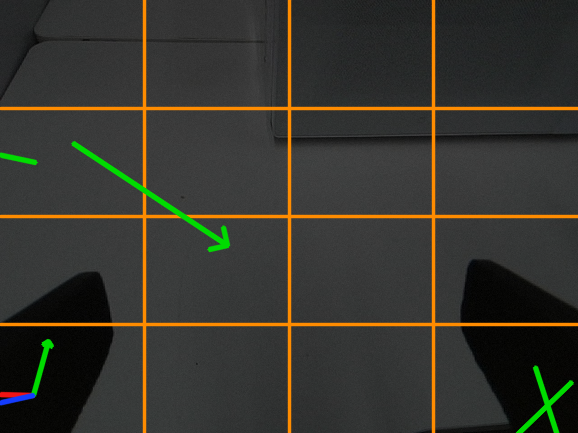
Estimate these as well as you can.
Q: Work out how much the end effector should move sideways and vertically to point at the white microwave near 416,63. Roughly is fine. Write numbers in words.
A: Fourteen centimetres to the right / four centimetres up
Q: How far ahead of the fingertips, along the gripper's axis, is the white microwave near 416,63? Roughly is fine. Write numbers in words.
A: Thirty-nine centimetres
